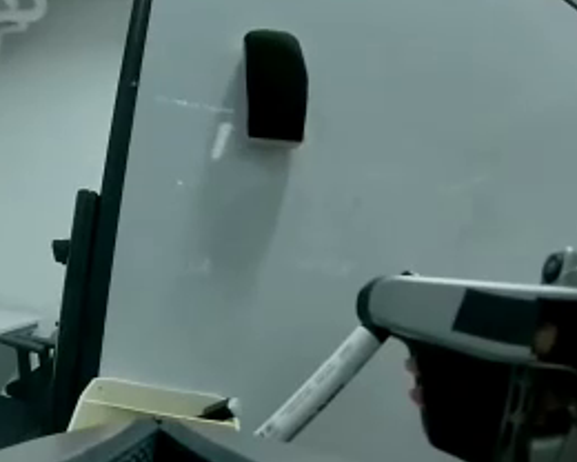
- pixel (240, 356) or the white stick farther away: pixel (240, 356)
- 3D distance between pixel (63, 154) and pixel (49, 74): 0.6 m
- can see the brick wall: no
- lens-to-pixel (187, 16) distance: 0.3 m
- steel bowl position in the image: not in this picture
